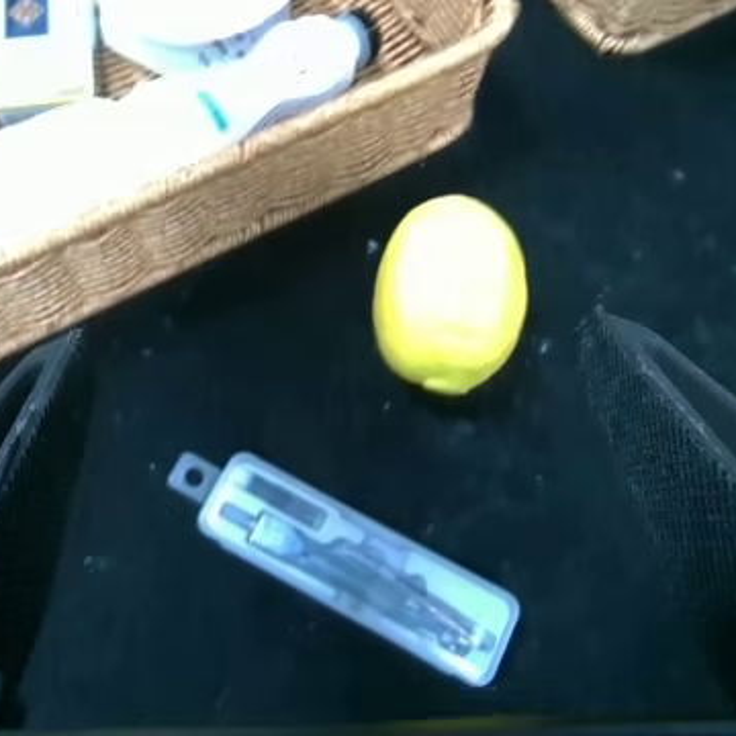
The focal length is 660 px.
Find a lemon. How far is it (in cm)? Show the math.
Location: (452, 279)
Edge pixels: (450, 197), (450, 393)
Apparent size = 393 - 197 = 196 px
Physical size ≈ 7.8 cm
Distance = focal length × physical size / apparent size = 660 × 7.8 / 196 = 26.3 cm
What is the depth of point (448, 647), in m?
0.245
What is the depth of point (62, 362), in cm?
10.8
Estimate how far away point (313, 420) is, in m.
0.287
